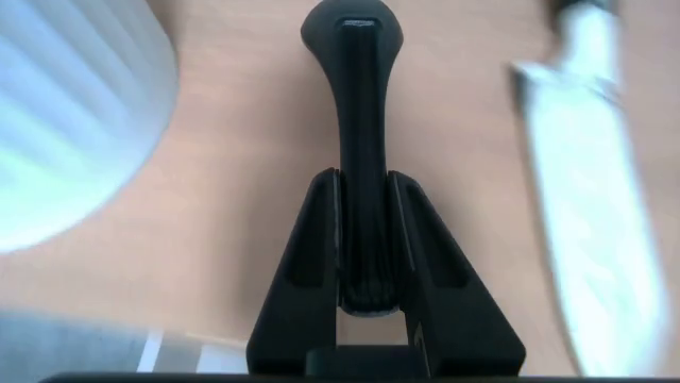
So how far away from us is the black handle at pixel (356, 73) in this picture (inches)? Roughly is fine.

approximately 5in

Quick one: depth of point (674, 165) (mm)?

approximately 221mm

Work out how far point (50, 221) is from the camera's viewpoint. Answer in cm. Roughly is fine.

approximately 17cm

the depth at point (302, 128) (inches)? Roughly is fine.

approximately 9in

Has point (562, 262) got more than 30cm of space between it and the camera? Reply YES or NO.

NO

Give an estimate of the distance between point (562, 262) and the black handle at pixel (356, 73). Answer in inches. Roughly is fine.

approximately 6in

